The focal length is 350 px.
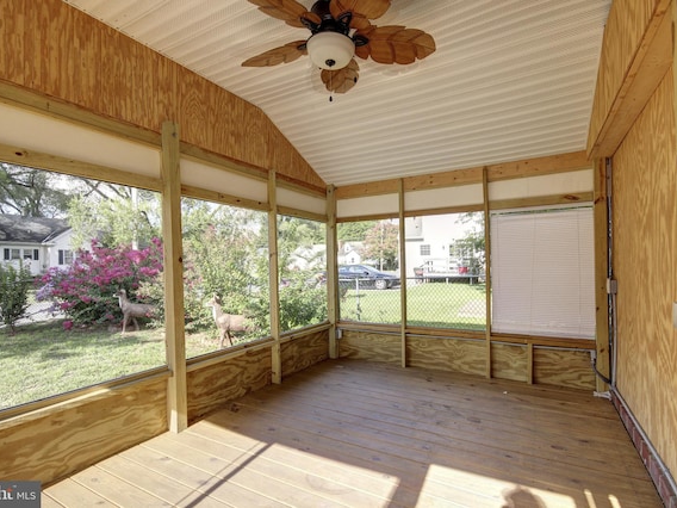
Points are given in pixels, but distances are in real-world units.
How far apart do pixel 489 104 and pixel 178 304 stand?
11.0 feet

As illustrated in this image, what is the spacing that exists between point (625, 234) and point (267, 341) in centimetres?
361

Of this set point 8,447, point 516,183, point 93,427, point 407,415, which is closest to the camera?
point 8,447

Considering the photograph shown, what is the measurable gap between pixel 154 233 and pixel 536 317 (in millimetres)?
4026

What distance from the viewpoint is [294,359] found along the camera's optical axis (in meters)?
4.42

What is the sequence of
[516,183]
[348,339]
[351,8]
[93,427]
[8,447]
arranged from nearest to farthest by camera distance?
1. [351,8]
2. [8,447]
3. [93,427]
4. [516,183]
5. [348,339]

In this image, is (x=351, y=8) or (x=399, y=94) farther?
(x=399, y=94)

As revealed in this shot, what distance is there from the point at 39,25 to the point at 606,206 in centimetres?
485

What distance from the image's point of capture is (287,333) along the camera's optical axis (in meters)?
4.34

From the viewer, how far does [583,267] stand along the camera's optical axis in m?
3.70

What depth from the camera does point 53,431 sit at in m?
2.22

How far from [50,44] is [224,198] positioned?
5.34 feet

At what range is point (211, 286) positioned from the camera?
11.6ft

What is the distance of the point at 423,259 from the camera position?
4652 millimetres

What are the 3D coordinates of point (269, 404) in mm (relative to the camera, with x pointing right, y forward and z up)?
(-670, 3408, -1476)

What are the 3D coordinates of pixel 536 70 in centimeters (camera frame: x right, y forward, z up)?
(163, 286, 150)

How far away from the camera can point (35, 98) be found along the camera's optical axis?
216 centimetres

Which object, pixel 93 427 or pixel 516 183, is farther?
pixel 516 183

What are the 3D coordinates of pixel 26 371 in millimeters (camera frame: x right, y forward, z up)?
(-1929, 2161, -727)

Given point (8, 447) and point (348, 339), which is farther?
point (348, 339)

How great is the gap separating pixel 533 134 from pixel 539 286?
1.66 meters

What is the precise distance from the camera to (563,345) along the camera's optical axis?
3790mm

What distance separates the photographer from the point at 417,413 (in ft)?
10.4
